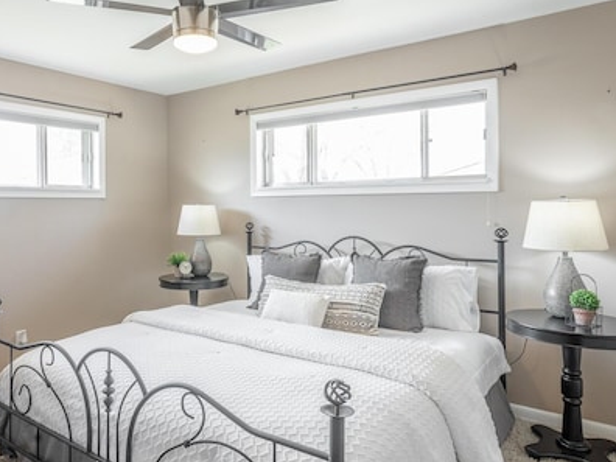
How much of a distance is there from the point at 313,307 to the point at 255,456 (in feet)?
4.70

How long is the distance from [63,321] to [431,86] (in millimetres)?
3520

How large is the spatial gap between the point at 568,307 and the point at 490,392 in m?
0.63

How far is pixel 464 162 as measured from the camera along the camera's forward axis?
3672 millimetres

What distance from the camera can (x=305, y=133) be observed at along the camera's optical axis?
431 cm

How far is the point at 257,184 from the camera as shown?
177 inches

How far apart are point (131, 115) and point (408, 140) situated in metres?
2.64

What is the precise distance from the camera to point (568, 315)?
9.71ft

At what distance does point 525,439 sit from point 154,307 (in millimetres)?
3308

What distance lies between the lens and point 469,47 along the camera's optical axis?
352 centimetres

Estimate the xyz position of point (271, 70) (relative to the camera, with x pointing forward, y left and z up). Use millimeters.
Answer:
(4297, 332, 1424)

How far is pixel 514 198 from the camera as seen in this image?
11.3 feet

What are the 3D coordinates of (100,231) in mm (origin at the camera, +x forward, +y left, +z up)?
(4363, 1930, -2)

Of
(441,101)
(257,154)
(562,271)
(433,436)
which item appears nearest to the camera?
(433,436)

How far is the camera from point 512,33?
11.1 feet

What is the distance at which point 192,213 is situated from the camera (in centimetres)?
433

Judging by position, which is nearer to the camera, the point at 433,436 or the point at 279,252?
the point at 433,436

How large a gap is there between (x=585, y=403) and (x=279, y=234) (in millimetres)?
2387

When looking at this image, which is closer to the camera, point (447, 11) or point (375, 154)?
point (447, 11)

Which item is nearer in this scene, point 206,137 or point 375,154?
point 375,154

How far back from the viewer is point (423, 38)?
3.62 meters

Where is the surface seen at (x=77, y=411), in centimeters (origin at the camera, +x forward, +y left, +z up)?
(210, 102, -79)

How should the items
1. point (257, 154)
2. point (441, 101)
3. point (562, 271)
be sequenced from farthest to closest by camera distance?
1. point (257, 154)
2. point (441, 101)
3. point (562, 271)
